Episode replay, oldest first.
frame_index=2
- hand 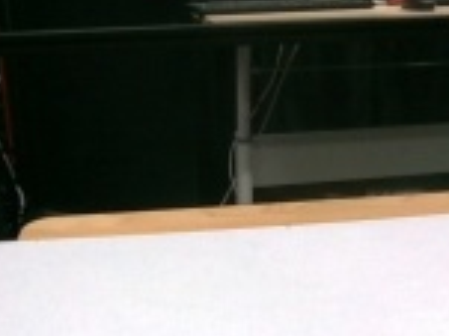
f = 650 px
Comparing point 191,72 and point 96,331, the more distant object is point 191,72.
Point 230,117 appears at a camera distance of 7.4 feet.
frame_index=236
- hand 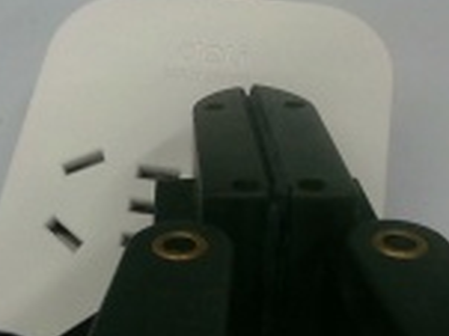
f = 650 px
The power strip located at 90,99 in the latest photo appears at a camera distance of 0.4 feet.
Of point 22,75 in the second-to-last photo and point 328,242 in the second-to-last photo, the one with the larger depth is point 22,75 in the second-to-last photo.
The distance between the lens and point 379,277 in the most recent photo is 0.2 feet.
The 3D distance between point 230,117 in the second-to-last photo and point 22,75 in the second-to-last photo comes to 2.4 feet.
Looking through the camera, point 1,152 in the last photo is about 0.5 feet away.
